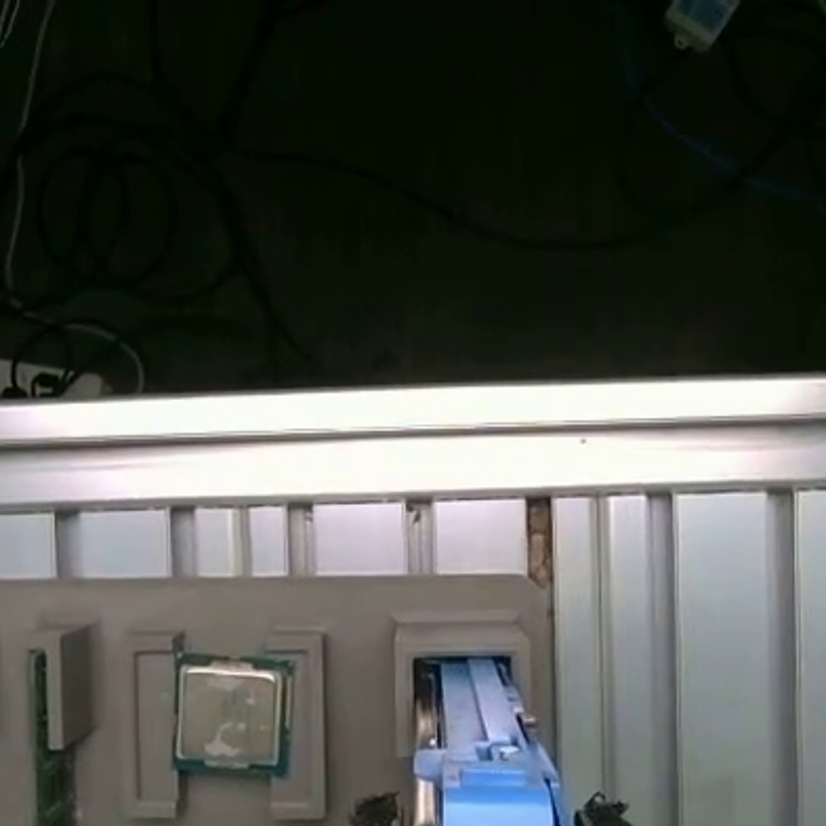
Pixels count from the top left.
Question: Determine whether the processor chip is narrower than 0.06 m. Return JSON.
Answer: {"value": true}

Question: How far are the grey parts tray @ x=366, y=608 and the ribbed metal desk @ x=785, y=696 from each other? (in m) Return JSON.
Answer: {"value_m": 0.142}

